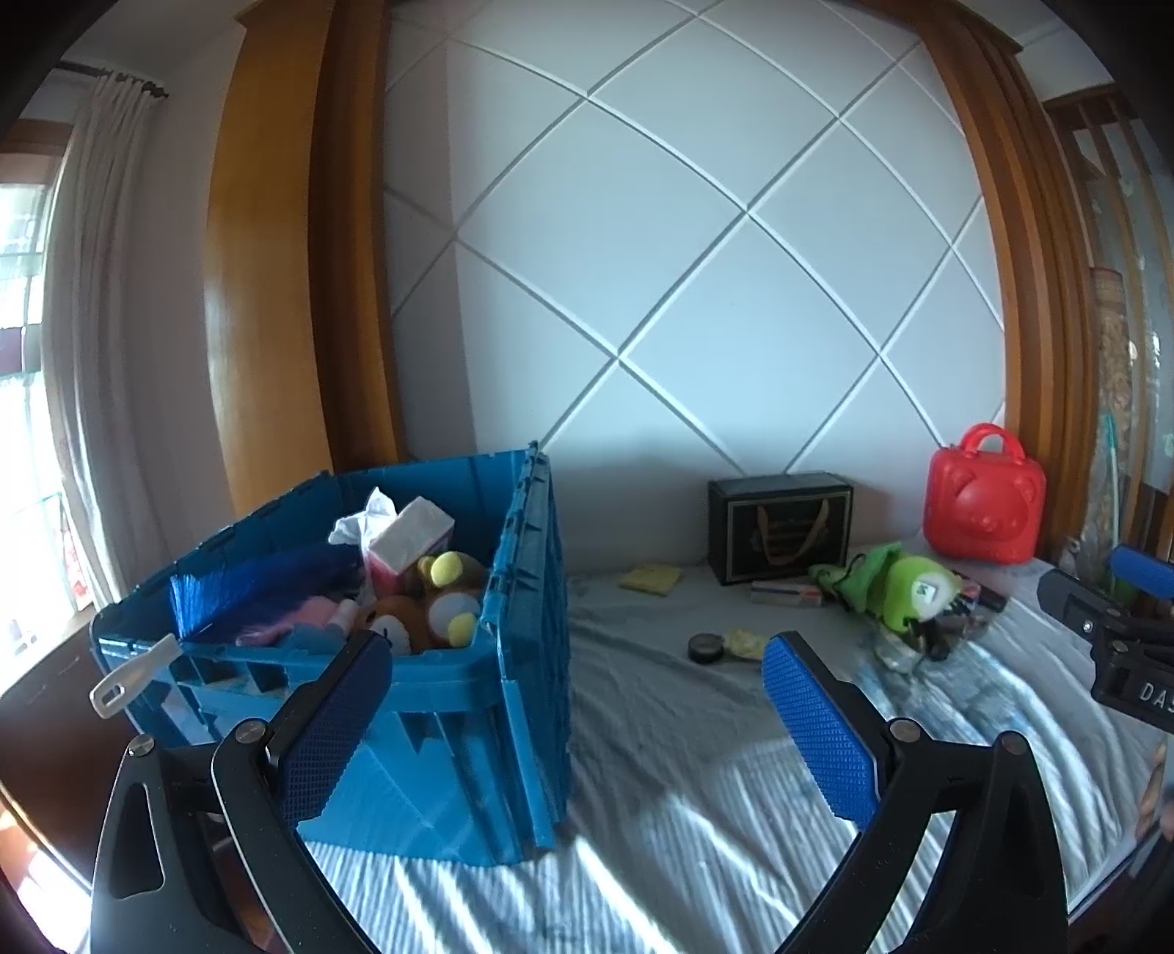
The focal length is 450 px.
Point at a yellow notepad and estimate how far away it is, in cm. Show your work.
Location: (650, 577)
Endpoints: (627, 573), (676, 583)
Apparent span = sqrt((676 - 627)^2 + (583 - 573)^2) = 50 px
Real span: about 10.2 cm
Depth = focal length * real span / apparent span = 450 * 10.2 / 50 = 91.8 cm
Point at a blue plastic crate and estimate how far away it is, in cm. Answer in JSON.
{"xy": [458, 770], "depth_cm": 25.5}
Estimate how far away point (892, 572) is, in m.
0.57
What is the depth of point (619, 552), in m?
0.95
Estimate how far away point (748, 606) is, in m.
0.75
